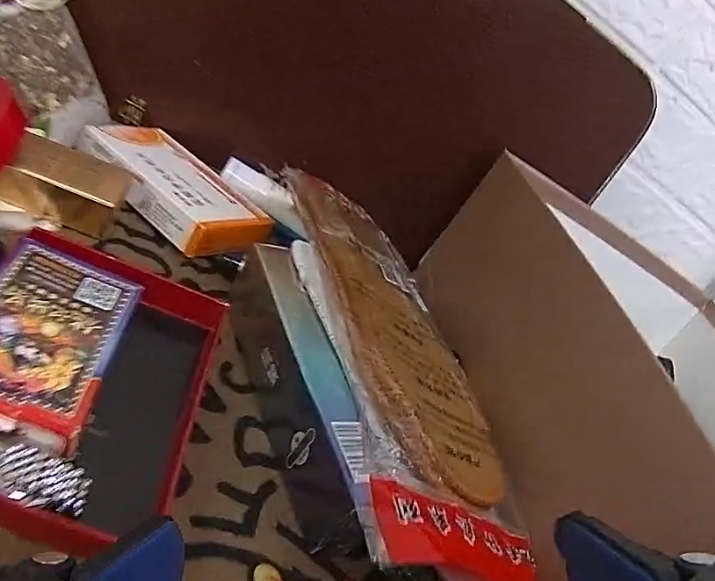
> Report the point-to-point distance between the cardboard box located at (569, 402) and the brown board located at (297, 16).
277 millimetres
> Range to the colourful card box located at (32, 342)?
216 millimetres
> Quick check: how far is the colourful card box located at (32, 342) from point (679, 125)?
492 millimetres
> Nearer to camera: point (418, 412), or the orange-and-white carton located at (184, 192)?
Point (418, 412)
> Q: distance between the red tray located at (172, 422) and the gold box located at (58, 183)?
132 millimetres
> Camera distance of the red tray located at (172, 422)?
245 millimetres
